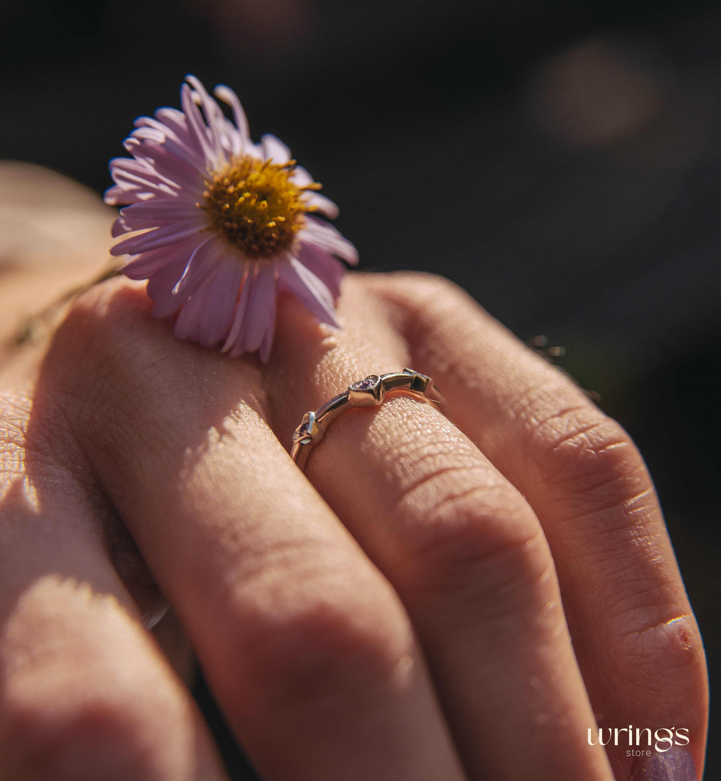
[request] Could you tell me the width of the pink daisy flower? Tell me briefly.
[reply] Somewhere near 1.2 inches.
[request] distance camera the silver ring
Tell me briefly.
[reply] 3.4 inches or so.
